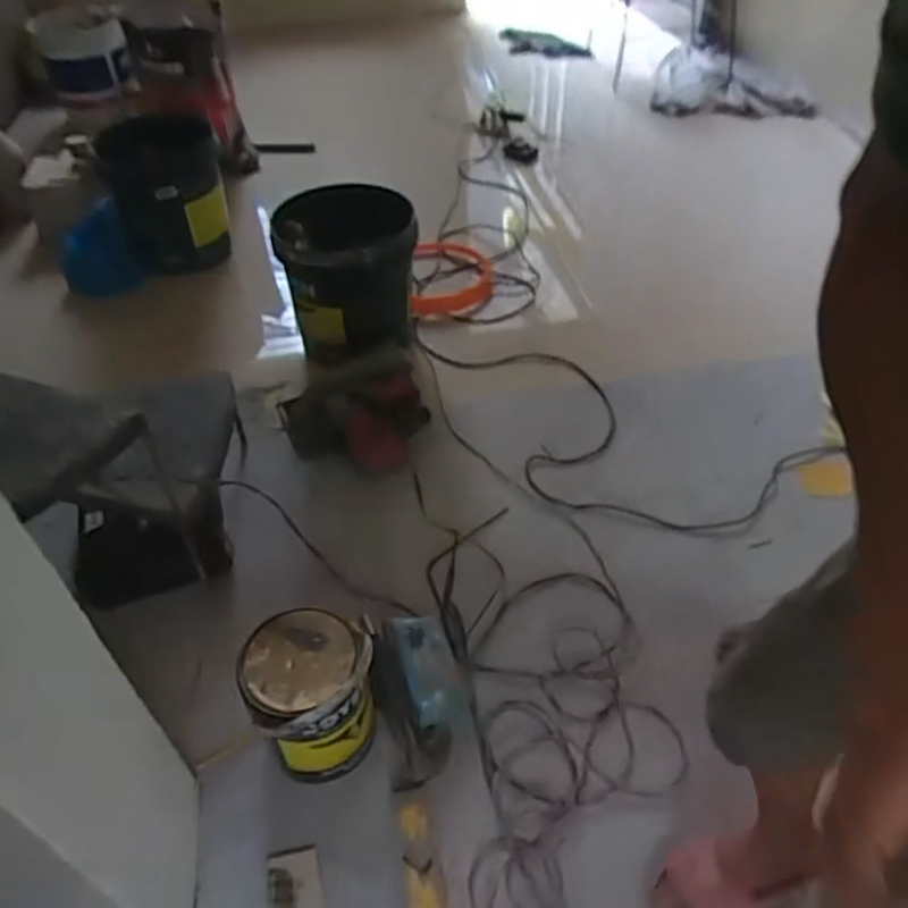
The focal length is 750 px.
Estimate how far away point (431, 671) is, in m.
1.160
